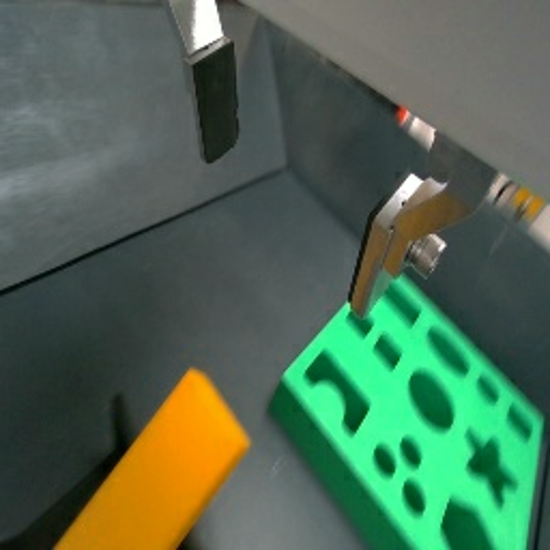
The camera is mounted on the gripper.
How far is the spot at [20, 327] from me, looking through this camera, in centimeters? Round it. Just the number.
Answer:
32
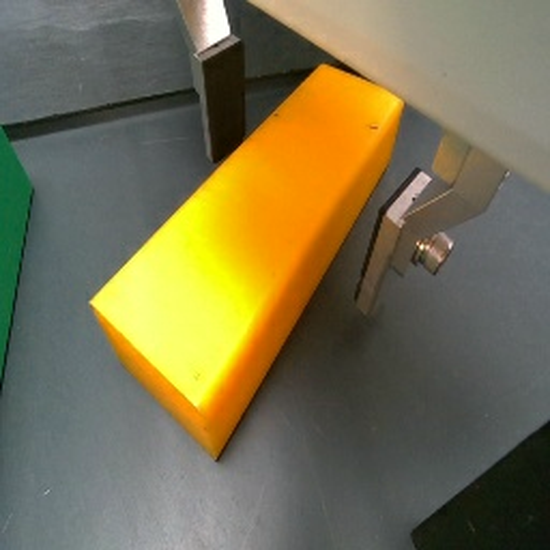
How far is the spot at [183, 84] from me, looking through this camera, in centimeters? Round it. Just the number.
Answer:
22
